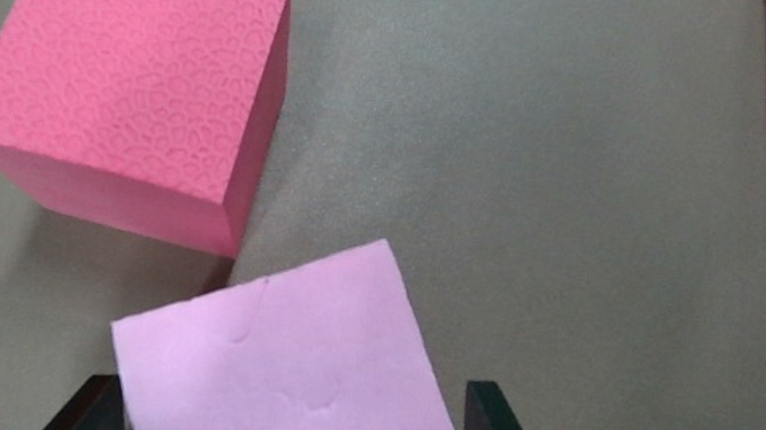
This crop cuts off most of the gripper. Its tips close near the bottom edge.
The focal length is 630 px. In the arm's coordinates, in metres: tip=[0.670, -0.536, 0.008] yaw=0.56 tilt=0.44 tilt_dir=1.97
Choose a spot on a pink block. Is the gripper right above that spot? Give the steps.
Pink block: at (129, 90)
Going straight down, the gripper lands at: (294, 415)
Offset right in the picture ≈ -0.038 m
Offset up in the picture ≈ 0.071 m
Picture right, in the arm's axes = (cos(yaw), sin(yaw)) = (cos(0.56), sin(0.56)) = (0.847, 0.531)
Picture up, in the arm's axes = (-sin(yaw), cos(yaw)) = (-0.531, 0.847)
Move = offset right × picture right + offset up × picture up = -0.038 × (0.847, 0.531) + 0.071 × (-0.531, 0.847) = (-0.070, 0.040) m
Goal = tip + move = (0.670, -0.536) + (-0.070, 0.040) = (0.600, -0.496) m
Distance to move = √((-0.070)² + 0.040²) = 0.081 m
Lined up (within 0.02 m)? 0.081 ≥ 0.02, so no
